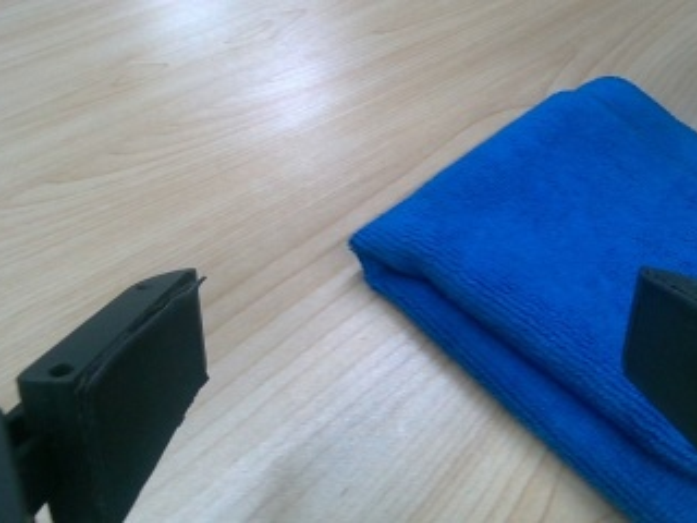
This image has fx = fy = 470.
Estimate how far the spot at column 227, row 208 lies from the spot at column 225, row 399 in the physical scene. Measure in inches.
3.4in.
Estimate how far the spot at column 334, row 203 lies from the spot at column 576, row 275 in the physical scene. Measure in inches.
4.1in.
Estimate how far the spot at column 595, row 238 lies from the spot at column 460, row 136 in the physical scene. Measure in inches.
3.5in.
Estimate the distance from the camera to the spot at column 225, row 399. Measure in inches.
6.3in.
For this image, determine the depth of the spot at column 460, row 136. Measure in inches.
9.4in.
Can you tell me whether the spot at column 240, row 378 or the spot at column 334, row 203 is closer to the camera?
The spot at column 240, row 378.
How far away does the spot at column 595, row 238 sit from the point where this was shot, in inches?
7.1in.
